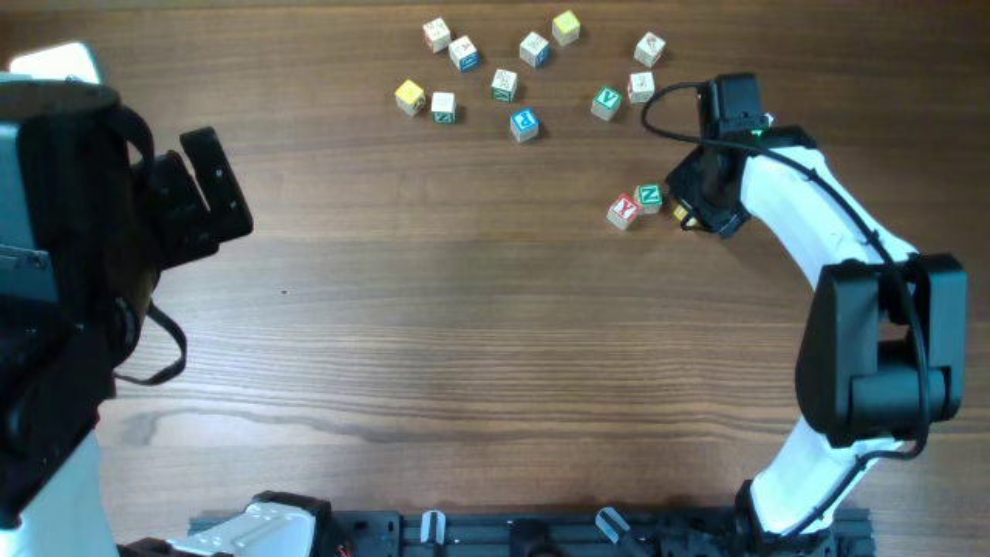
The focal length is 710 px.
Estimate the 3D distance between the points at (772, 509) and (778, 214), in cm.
27.4
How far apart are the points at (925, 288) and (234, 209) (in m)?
0.470
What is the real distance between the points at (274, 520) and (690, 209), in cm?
56.1
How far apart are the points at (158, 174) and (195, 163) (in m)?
0.032
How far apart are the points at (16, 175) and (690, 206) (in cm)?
70.3
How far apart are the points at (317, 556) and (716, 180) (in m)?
0.538
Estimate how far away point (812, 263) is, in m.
0.534
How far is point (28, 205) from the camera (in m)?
0.272
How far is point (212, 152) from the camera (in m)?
0.428
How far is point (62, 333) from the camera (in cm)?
27.8
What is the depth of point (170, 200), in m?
0.408
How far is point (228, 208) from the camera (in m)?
0.439
